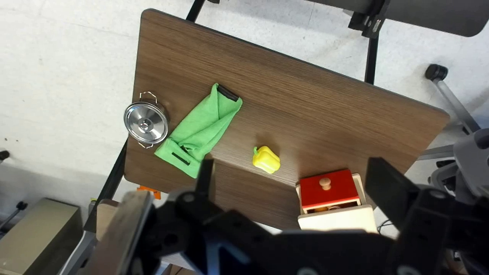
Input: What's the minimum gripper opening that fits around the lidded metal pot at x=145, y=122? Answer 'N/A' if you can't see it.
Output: I'd say 9.9 cm.
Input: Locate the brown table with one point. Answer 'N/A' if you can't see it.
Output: x=305, y=95
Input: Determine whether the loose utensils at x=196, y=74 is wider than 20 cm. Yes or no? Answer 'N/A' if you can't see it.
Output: N/A
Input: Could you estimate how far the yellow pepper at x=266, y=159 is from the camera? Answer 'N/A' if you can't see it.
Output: Somewhere near 62.1 cm.
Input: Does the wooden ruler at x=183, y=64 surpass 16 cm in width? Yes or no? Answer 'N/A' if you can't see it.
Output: N/A
